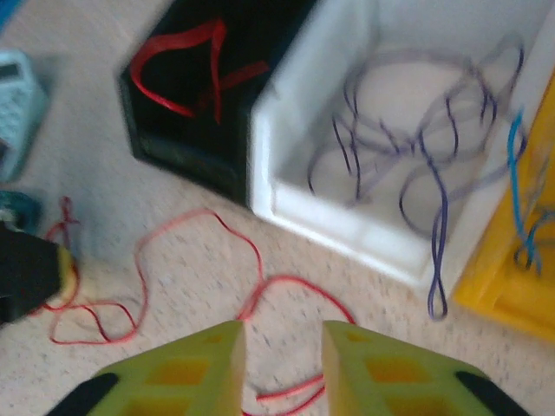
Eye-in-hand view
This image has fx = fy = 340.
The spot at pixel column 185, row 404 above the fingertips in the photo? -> no
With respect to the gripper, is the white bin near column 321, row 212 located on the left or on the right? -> right
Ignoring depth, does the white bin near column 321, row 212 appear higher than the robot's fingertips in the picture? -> yes
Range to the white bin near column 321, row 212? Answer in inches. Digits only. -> 7.4
